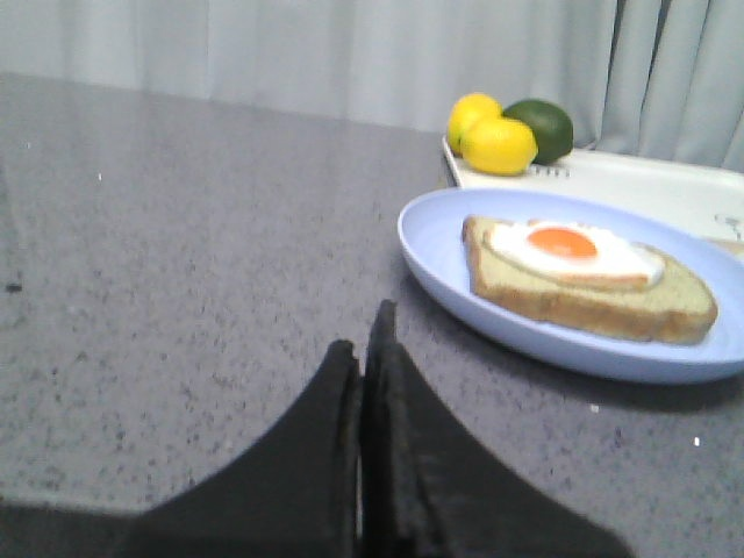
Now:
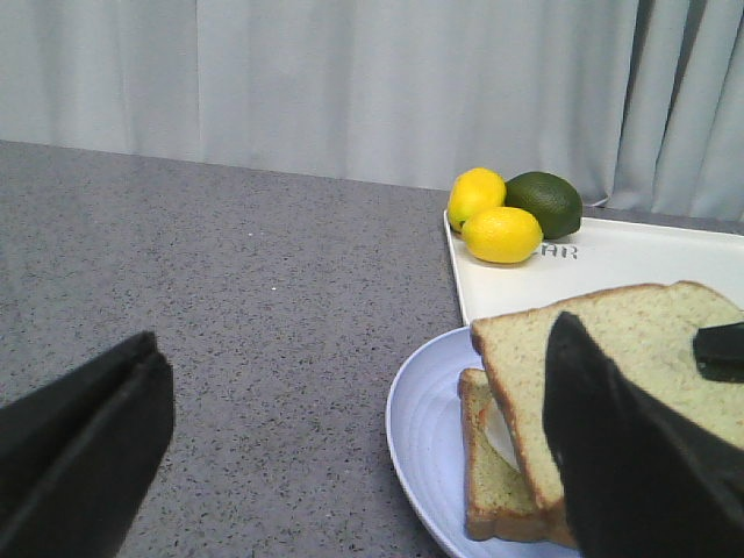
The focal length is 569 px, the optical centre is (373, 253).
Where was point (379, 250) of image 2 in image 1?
[382, 161]
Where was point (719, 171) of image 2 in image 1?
[700, 116]
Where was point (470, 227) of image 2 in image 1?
[469, 134]
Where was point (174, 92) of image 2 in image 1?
[185, 28]
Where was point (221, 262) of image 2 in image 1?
[231, 158]
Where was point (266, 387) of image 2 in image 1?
[281, 230]
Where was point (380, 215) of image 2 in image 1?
[381, 142]
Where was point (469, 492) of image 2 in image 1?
[476, 279]
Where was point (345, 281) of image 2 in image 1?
[351, 177]
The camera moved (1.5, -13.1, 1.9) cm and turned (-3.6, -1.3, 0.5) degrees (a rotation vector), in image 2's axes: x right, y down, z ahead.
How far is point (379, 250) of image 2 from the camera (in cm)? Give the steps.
In image 1: (382, 161)
Lens distortion: small
Without the rotation = (382, 161) rotated by (3.6, 1.3, -0.5) degrees = (394, 124)
Shift in y = 124 − 250 = -126 px
Pixels from centre = 124 − 253 = -129 px
Depth = (focal length × move down − pixels from centre × move ahead) ÷ shift = (569 × (-13.1) − (-129) × 1.9) ÷ (-126) = (-7453.9 − (-245.1)) ÷ (-126) = -7208.8 ÷ (-126) = 57.2 cm
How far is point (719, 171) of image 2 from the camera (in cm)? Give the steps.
In image 1: (700, 116)
Lens distortion: small
Without the rotation = (700, 116) rotated by (3.6, 1.3, -0.5) degrees = (722, 72)
Shift in y = 72 − 171 = -99 px
Pixels from centre = 72 − 253 = -181 px
Depth = (focal length × move down − pixels from centre × move ahead) ÷ shift = (569 × (-13.1) − (-181) × 1.9) ÷ (-99) = (-7453.9 − (-343.9)) ÷ (-99) = -7110 ÷ (-99) = 71.8 cm
